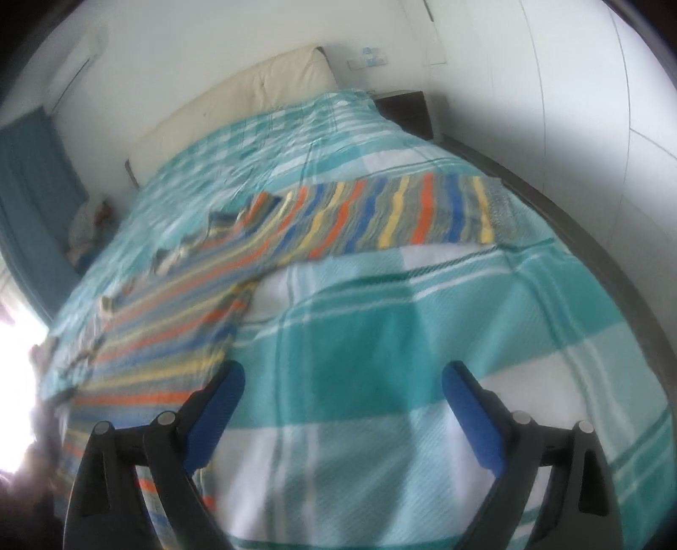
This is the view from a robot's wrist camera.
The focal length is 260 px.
Depth-wise, of pixel [457, 151] and pixel [403, 250], the nearer is pixel [403, 250].
The distance between the camera and pixel [491, 268] comes out to 16.2cm.
Out of pixel [406, 212] and pixel [199, 185], the one further from the camera is pixel [199, 185].
